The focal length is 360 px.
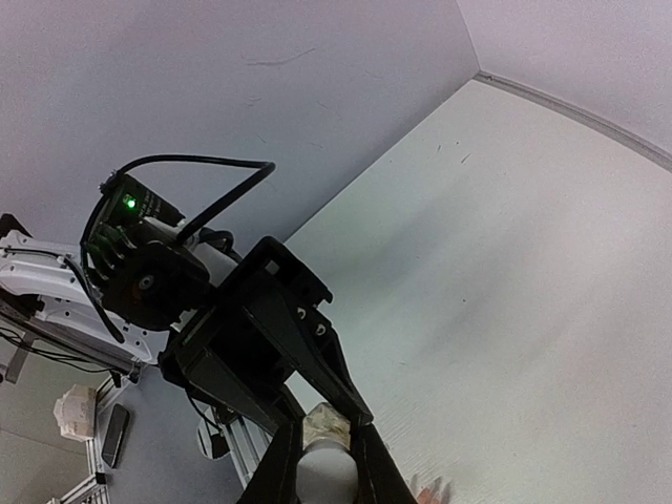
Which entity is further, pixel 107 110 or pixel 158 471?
pixel 158 471

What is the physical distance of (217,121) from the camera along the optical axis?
53.8 cm

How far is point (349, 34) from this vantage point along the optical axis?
54.0 centimetres

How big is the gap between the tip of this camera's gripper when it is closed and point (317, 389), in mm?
60

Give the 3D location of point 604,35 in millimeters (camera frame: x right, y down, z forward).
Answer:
(401, -316, 351)

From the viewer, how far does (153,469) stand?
569 mm

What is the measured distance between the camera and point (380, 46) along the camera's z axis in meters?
0.577

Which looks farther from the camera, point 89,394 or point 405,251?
point 89,394

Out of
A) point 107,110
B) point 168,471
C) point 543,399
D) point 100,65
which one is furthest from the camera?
point 168,471

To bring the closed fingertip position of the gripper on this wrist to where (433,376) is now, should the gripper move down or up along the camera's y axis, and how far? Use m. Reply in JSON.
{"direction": "down", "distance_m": 0.107}

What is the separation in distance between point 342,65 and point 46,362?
987 mm

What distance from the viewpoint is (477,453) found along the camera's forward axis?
35.1 cm

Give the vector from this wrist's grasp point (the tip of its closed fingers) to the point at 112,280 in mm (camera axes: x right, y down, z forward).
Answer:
(-80, -41, 21)

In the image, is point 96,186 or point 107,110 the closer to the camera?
point 107,110

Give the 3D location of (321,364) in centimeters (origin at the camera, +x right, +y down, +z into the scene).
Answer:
(-0.3, 5.0, 15.6)

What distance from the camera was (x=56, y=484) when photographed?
4.216ft

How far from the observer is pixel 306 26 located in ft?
1.656

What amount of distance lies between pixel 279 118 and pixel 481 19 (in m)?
0.445

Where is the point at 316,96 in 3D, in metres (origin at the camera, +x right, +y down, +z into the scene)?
(-0.020, -0.271, 0.586)

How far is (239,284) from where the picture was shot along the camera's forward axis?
0.622 feet

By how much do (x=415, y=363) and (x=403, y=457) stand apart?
124mm

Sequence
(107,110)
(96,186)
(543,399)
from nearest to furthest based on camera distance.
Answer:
(543,399), (107,110), (96,186)

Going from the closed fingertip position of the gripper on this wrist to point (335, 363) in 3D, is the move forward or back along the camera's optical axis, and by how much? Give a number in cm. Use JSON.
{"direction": "forward", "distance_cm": 8.5}

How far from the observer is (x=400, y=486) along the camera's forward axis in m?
0.061

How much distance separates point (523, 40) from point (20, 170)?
0.884m

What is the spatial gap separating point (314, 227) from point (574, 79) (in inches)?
22.08

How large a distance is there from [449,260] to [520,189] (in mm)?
161
